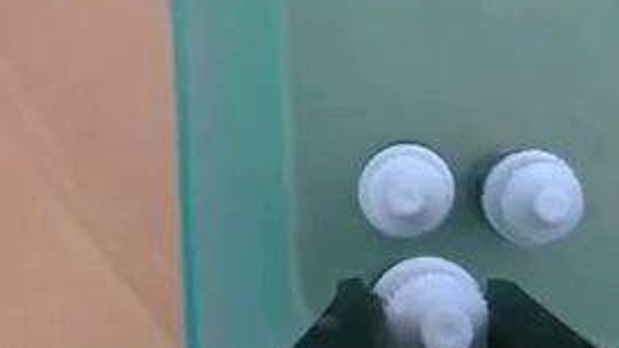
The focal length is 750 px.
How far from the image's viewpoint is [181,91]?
0.18 m

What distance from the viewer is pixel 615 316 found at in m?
0.17

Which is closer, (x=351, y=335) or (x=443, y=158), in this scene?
(x=351, y=335)

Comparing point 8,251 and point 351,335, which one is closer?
point 351,335

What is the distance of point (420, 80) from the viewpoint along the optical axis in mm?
176

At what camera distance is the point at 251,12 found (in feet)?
0.59

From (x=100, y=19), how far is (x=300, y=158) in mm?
57

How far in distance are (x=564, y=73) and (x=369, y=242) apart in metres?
0.06

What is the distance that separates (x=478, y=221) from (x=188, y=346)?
0.07 metres

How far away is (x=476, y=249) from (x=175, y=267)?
0.233ft

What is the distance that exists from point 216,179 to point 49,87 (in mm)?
46

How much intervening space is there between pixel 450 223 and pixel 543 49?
4.5cm

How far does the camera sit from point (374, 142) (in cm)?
17.7

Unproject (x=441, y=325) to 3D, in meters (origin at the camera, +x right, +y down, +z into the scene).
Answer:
(0.017, 0.020, 0.097)

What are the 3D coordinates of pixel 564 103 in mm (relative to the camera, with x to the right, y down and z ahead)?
(59, -16, 172)

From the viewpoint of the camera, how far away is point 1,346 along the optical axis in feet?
0.61

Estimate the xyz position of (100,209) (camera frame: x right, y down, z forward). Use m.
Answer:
(-0.049, 0.009, 0.185)

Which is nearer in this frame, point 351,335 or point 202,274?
point 351,335

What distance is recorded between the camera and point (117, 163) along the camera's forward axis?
184 mm

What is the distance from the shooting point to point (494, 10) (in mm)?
174

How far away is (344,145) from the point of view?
0.584 ft
